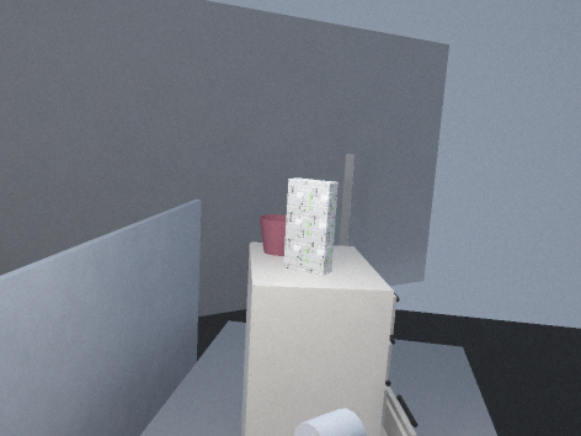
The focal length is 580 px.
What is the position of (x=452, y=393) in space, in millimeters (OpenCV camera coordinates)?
(461, 501, 1661)

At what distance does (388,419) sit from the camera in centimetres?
120.3

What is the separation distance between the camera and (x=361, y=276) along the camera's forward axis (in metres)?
1.093

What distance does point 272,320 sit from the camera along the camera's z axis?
3.275 ft

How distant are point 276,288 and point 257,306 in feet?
0.143

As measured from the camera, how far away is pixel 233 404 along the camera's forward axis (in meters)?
1.506

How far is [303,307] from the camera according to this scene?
0.999 metres

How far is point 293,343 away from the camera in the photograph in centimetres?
100.8

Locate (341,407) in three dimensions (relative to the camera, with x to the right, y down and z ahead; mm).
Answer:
(91, 339, 1035)

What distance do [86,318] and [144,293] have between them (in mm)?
340

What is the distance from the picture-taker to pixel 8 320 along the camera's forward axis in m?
0.990

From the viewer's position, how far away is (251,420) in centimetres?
102.5

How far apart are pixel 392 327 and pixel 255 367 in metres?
0.253
